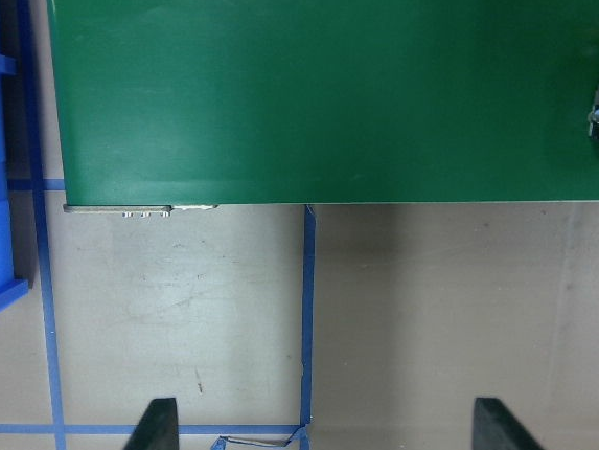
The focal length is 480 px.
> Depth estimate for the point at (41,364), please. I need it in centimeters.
Approximately 45.3 centimeters.
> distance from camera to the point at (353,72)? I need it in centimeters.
Approximately 34.9 centimeters.
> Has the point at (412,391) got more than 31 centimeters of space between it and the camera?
Yes.
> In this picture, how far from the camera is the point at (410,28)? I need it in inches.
Approximately 13.6 inches.
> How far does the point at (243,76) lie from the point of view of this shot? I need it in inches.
Approximately 13.7 inches.
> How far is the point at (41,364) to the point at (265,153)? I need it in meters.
Approximately 0.303 meters.
